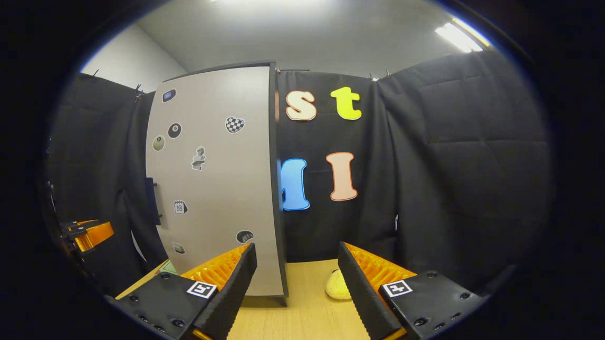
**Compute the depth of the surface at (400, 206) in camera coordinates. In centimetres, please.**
roughly 81.1 cm

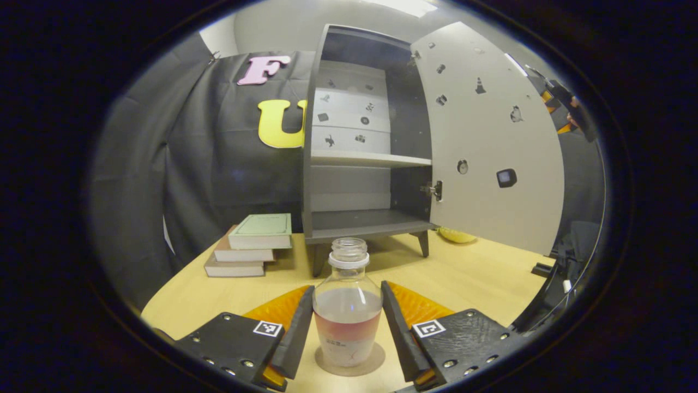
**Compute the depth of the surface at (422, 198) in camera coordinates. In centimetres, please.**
roughly 52.5 cm

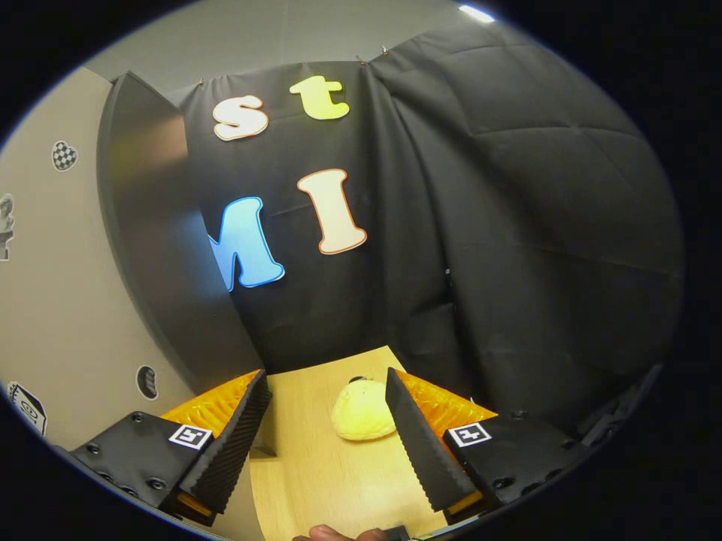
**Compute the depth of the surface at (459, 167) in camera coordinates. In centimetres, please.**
roughly 60.9 cm

